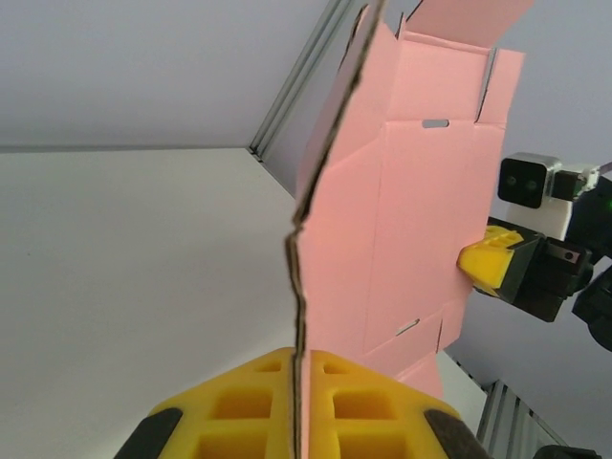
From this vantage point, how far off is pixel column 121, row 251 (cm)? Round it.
Looks like 48 cm.

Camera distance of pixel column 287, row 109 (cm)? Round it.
The depth is 87 cm.

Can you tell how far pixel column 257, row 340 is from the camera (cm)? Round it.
That's 49 cm.

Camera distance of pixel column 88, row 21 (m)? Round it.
It's about 0.48 m away.

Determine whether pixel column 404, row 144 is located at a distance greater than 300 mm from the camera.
nope

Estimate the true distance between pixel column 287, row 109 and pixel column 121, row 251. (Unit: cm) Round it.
Roughly 53 cm.

